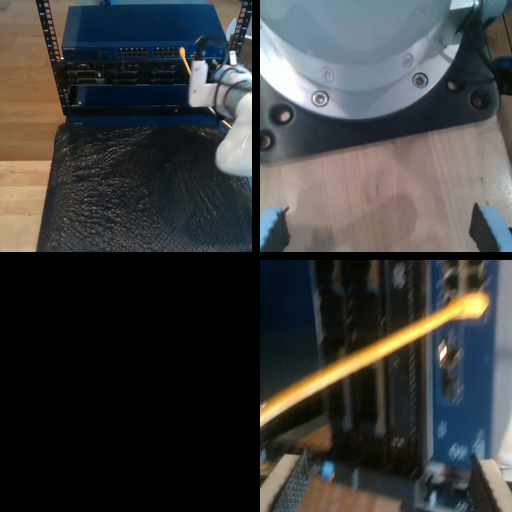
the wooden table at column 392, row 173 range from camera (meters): 0.182
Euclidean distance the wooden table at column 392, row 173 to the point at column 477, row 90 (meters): 0.070
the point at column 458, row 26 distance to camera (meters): 0.164
